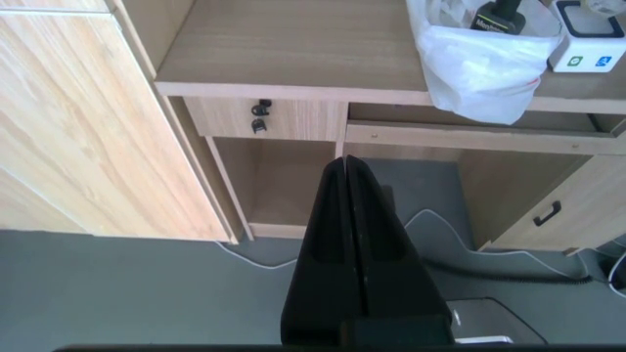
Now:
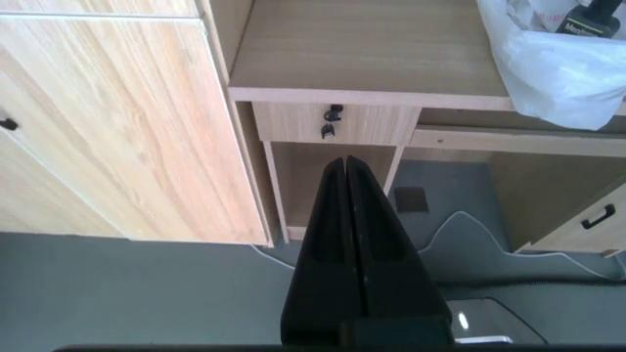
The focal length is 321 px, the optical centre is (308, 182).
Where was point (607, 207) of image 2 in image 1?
[554, 204]
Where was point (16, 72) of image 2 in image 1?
out of view
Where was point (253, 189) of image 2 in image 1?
[202, 184]
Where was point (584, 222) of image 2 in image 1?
[536, 219]
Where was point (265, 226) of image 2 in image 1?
[224, 222]
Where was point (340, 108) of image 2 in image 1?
[269, 102]
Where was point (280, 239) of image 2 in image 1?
[244, 235]
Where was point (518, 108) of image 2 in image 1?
[435, 102]
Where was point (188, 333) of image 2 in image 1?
[148, 329]
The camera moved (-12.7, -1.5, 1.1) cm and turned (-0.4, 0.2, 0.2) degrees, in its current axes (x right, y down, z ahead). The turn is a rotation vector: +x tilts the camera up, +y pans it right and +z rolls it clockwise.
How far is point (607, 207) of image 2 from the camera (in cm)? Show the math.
Match in image 1: (554, 204)
Lens distortion: small
Without the rotation = (554, 204) rotated by (0.4, -0.2, -0.2) degrees = (552, 201)
Parallax in x = 552 - 607 = -55 px
Pixels from centre = 552 - 308 = 244 px
Depth = (focal length * move right - pixels from centre * move ahead) / parallax = (321 * (-12.7) - 244 * 1.1) / (-55) = (-4076.7 - 268.4) / (-55) = -4345.1 / (-55) = 79.0 cm
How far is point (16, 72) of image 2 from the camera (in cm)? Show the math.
Match in image 1: out of view, so can't triangulate
Depth ≈ 51.4 cm
